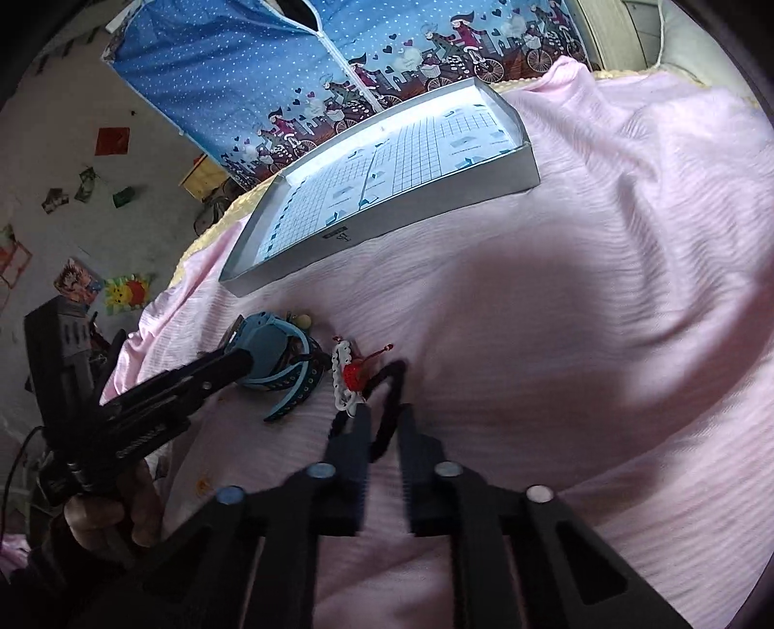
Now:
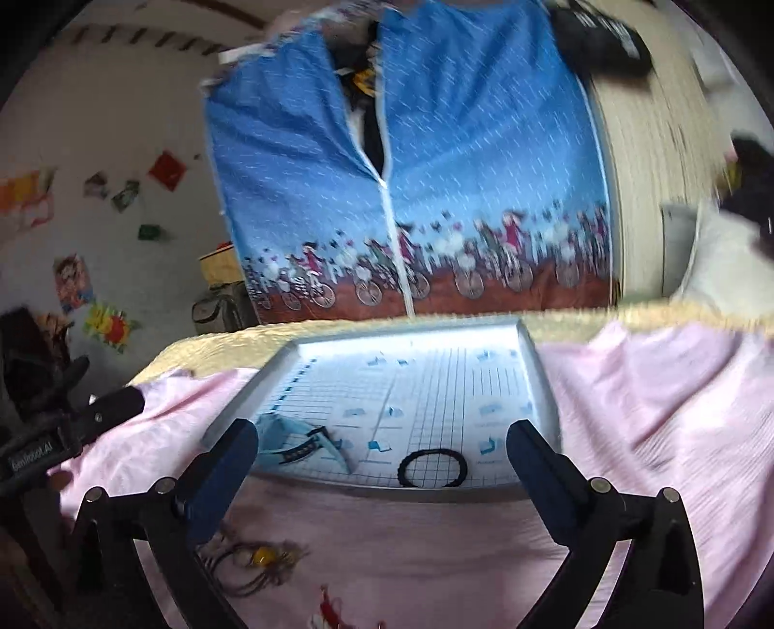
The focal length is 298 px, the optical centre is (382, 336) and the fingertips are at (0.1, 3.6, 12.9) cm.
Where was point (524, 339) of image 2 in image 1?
[484, 89]
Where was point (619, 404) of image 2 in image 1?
[588, 111]
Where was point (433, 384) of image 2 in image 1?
[407, 145]
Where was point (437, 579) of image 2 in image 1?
[436, 270]
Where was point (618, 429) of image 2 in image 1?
[591, 123]
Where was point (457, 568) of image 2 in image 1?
[453, 254]
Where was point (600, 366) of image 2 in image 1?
[565, 94]
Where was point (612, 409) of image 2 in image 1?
[581, 114]
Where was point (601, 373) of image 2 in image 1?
[566, 98]
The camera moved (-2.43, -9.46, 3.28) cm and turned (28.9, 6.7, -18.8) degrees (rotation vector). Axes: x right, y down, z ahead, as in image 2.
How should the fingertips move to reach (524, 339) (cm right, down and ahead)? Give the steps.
In image 1: (484, 89)
Lens distortion: too large to triangulate
Depth ≈ 33.3 cm
Right of the camera ≈ 17.2 cm
Down from the camera ≈ 0.4 cm
Offset = (right, down, depth) − fingertips = (17.2, 0.4, 33.3) − (0.1, 3.6, 12.9) = (17.1, -3.2, 20.4) cm
Would closing now pinch that exact spot? no
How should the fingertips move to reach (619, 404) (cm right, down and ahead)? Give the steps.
In image 1: (588, 111)
Lens distortion: too large to triangulate
Depth ≈ 19.8 cm
Right of the camera ≈ 21.1 cm
Down from the camera ≈ 6.0 cm
Offset = (right, down, depth) − fingertips = (21.1, 6.0, 19.8) − (0.1, 3.6, 12.9) = (21.0, 2.4, 6.9) cm
Would closing now pinch that exact spot? no
